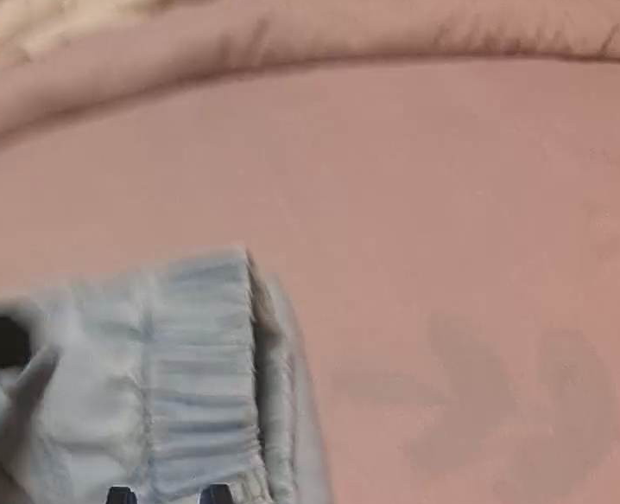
Which has more distance from the camera: the pink bed at (558,259) or the rolled duvet at (342,35)? The rolled duvet
If I'm looking through this camera, how far away is pixel (171,421)? 14.0 cm
How far away from the viewer does pixel (98,251) sit? 29.8 cm
What's the depth of pixel (106,54) in this frame? 52.0 cm
Can you tell me which is farther away, pixel (524,351) or pixel (357,496)? Pixel (524,351)
Compute the depth of pixel (470,220) in camera coordinates. 28.2 cm
If you measured straight from the pink bed at (558,259) to pixel (357,496) with a ruler, what would you get? 16.2 cm
